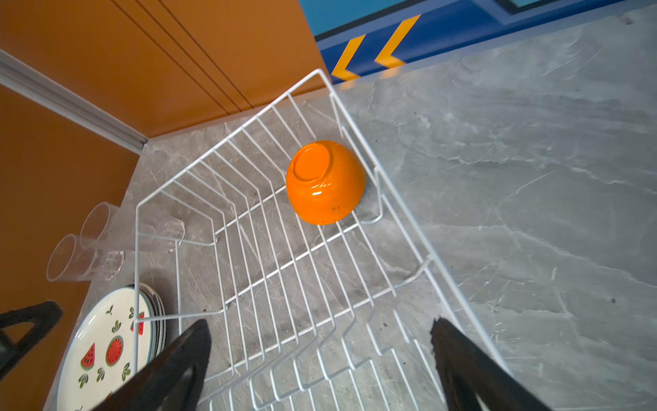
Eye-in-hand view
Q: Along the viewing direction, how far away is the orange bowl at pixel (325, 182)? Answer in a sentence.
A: Its depth is about 27.9 cm.
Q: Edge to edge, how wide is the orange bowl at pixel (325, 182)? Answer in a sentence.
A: It's about 10.4 cm across.
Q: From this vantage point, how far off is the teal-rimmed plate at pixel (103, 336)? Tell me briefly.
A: About 40.2 cm.
